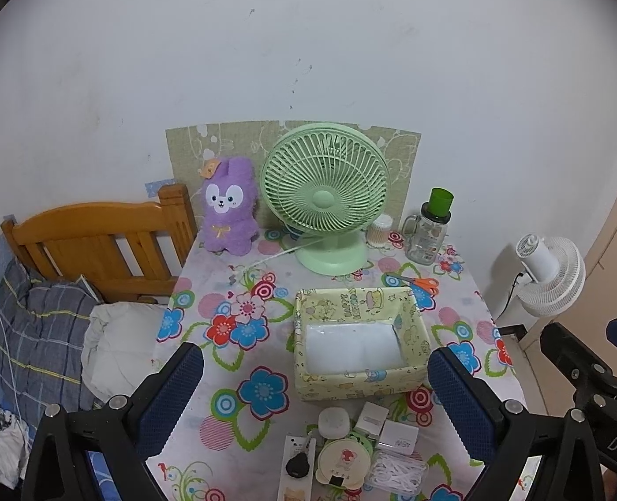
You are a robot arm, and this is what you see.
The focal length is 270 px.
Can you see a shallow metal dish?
No.

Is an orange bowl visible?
No.

